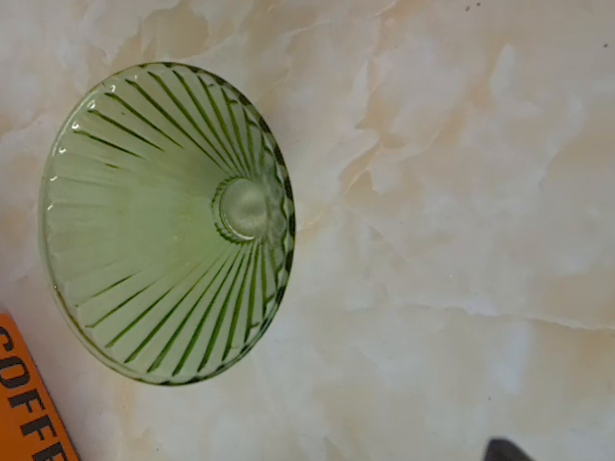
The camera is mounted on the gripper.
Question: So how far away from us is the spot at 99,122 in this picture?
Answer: About 19.0 centimeters.

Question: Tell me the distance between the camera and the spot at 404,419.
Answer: About 24.8 centimeters.

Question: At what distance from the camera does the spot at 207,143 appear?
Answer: About 19.5 centimeters.

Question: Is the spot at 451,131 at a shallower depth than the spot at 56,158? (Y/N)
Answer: N.

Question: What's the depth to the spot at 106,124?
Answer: About 19.1 centimeters.

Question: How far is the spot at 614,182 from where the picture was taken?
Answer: About 21.9 centimeters.

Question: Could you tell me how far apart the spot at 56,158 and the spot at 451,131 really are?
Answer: About 14.6 centimeters.

